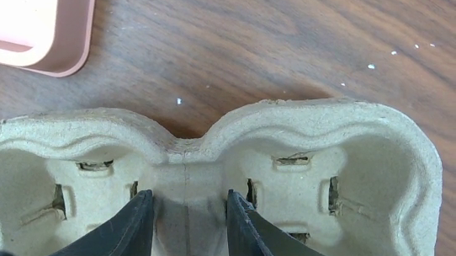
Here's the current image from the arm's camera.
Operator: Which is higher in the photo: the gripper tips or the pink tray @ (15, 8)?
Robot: The pink tray @ (15, 8).
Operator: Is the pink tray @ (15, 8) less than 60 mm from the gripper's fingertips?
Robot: No.
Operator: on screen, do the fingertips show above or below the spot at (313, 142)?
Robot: Below.
